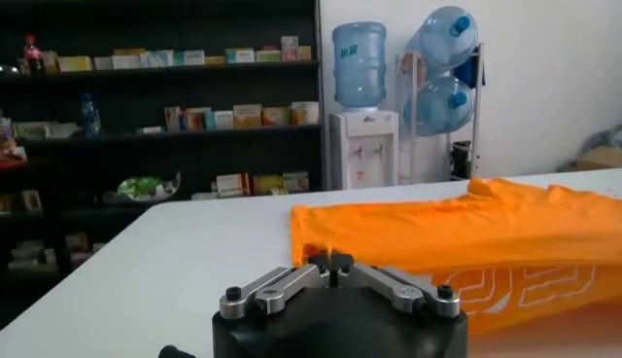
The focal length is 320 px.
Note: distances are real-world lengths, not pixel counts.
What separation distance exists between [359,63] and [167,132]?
1.030m

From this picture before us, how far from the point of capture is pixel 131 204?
1683mm

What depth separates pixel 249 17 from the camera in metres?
1.730

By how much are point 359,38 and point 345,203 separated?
1185 mm

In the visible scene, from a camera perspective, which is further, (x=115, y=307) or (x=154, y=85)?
(x=154, y=85)

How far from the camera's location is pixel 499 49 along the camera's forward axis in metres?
1.936

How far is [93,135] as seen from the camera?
5.323ft

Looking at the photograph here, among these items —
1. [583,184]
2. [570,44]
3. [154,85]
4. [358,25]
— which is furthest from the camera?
[570,44]

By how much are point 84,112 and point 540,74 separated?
2.648 meters

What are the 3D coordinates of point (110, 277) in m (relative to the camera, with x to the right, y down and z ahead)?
(-0.244, 0.115, 0.380)

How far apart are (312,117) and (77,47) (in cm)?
132.1

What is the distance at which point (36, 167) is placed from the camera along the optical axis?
1.376 meters

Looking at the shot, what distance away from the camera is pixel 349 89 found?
1.611 m

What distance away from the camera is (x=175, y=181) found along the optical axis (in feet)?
6.111

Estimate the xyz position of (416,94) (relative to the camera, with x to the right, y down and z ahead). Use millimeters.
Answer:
(533, -452, 1656)

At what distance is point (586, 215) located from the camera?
471mm

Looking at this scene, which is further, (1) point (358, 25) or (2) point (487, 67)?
(2) point (487, 67)

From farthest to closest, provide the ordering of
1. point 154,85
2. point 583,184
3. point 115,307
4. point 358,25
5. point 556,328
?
point 154,85, point 358,25, point 583,184, point 115,307, point 556,328

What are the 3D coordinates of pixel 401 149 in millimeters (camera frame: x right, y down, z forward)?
(532, -197, 1931)

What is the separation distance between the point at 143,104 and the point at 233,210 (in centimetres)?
153.8

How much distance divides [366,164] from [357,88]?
1.276 feet

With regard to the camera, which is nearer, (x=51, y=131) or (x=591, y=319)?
(x=591, y=319)

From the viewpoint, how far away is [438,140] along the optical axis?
2.012m
